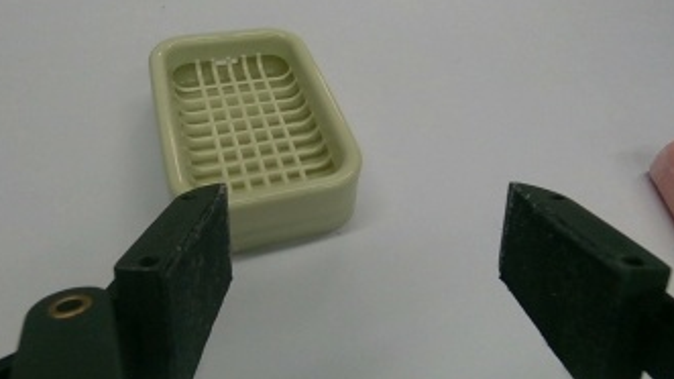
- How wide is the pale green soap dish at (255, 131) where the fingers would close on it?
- 0.084 m
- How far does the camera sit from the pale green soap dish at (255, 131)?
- 0.225 m
